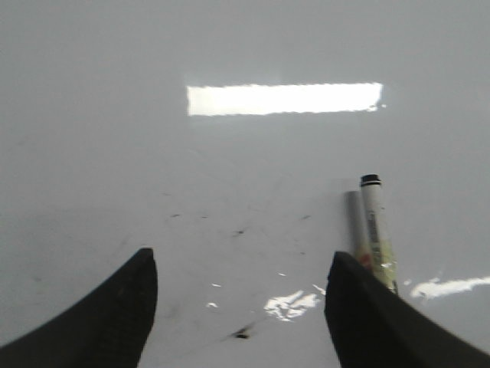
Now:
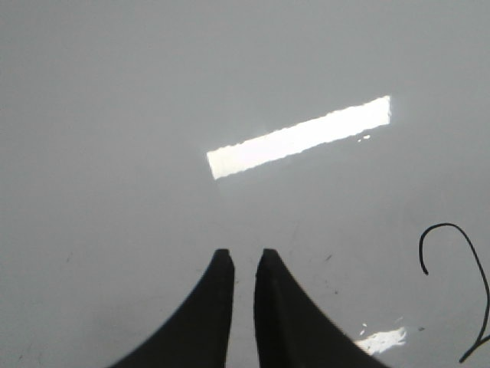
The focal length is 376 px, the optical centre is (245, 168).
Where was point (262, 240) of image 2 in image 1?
[242, 182]
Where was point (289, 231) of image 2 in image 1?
[273, 180]
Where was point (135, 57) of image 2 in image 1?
out of view
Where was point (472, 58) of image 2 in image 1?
out of view
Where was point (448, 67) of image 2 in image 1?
[477, 57]
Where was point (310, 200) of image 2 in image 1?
[302, 154]
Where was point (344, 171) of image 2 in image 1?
[345, 134]
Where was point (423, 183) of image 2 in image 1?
[419, 168]
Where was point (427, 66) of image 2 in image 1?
[458, 50]
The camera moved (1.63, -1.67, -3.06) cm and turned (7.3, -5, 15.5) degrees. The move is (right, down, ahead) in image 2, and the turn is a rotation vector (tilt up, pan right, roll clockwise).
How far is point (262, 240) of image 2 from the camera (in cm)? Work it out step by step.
In image 1: (242, 182)
Lens distortion: small
Without the rotation = (242, 182) rotated by (-7.3, 5, -15.5) degrees = (285, 226)
Disparity in x = 285 − 262 = 23 px
Pixels from centre = 285 − 245 = 40 px
Depth = (focal length × move right − pixels from centre × move ahead) ÷ disparity = (376 × 1.63 − 40 × (-3.06)) ÷ 23 = (612.88 − (-122.4)) ÷ 23 = 735.28 ÷ 23 = 32.0 cm
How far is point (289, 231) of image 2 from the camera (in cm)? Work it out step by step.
In image 1: (273, 180)
Lens distortion: small
Without the rotation = (273, 180) rotated by (-7.3, 5, -15.5) degrees = (315, 216)
Disparity in x = 315 − 289 = 26 px
Pixels from centre = 315 − 245 = 70 px
Depth = (focal length × move right − pixels from centre × move ahead) ÷ disparity = (376 × 1.63 − 70 × (-3.06)) ÷ 26 = (612.88 − (-214.2)) ÷ 26 = 827.08 ÷ 26 = 31.8 cm
